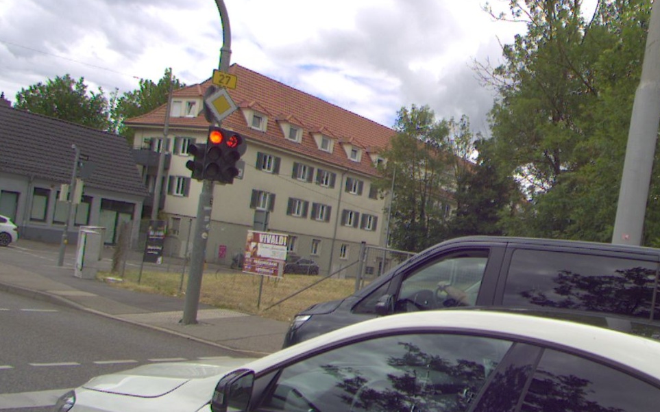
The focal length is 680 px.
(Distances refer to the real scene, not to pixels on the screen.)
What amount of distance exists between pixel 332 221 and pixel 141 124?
1669cm

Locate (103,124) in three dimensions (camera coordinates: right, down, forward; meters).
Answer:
(-17.21, -5.90, 58.67)

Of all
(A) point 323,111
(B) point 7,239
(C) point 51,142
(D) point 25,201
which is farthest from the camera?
(A) point 323,111

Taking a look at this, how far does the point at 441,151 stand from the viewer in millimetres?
44559

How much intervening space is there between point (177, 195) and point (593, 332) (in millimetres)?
53055

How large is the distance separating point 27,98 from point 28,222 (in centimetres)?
1542

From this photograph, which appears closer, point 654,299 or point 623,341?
point 623,341

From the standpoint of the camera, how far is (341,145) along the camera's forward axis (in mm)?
63414

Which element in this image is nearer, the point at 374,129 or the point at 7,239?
the point at 7,239

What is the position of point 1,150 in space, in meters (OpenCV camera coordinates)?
(-17.74, -2.72, 42.34)

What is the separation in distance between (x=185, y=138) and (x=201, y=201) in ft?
16.5

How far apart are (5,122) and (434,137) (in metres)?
24.9

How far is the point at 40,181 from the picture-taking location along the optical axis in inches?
1680

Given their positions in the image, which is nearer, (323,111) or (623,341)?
(623,341)

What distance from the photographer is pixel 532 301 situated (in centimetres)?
225

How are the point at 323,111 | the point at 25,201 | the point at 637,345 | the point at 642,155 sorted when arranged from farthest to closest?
the point at 323,111 > the point at 25,201 > the point at 642,155 > the point at 637,345

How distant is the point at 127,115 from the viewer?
6490cm

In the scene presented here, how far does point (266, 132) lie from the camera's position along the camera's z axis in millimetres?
55772

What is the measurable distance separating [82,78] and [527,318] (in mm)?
56327

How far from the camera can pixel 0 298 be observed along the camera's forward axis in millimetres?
13331

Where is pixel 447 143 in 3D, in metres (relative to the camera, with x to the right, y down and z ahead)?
(7.64, -3.93, 43.80)

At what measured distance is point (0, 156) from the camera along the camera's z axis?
138ft

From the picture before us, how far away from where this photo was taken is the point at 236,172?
39.2 feet
